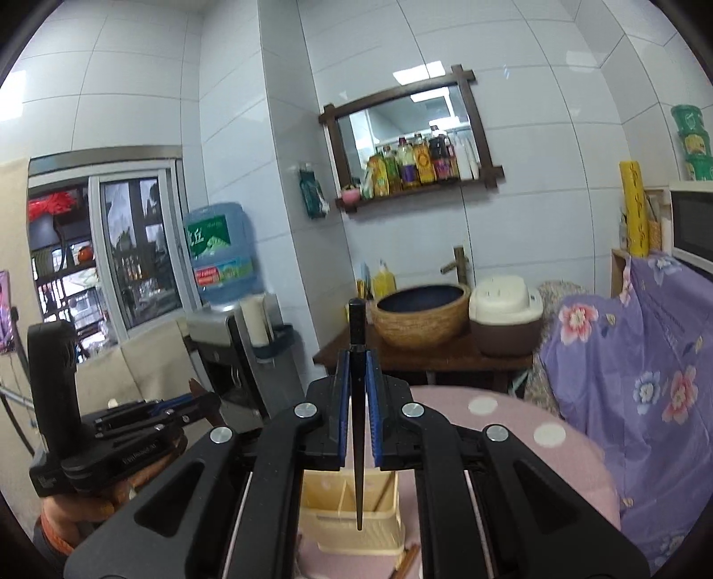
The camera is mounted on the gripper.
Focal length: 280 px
Measured from the camera, pixel (x=150, y=168) is 0.888 metres away.
Comparing pixel (x=505, y=344) and pixel (x=239, y=170), the smaller distance from the camera belongs to pixel (x=505, y=344).
Relative to the camera, pixel (x=243, y=189) sits at a depth of 1.058 metres.
From the look of it, pixel (x=357, y=175) is 1.267 metres from the camera.
